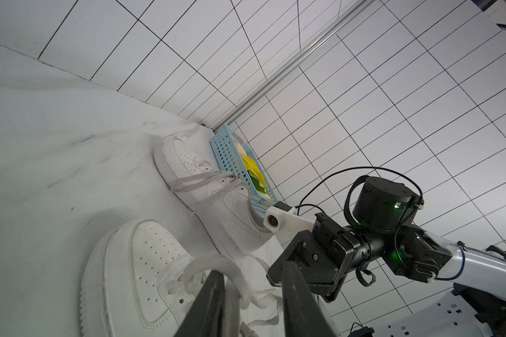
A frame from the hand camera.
- the shoe seen at <213, 191> offset from gripper (L/R): 0.053 m left
- forward reach from the fingertips to the shoe seen at <213, 191>: 0.229 m
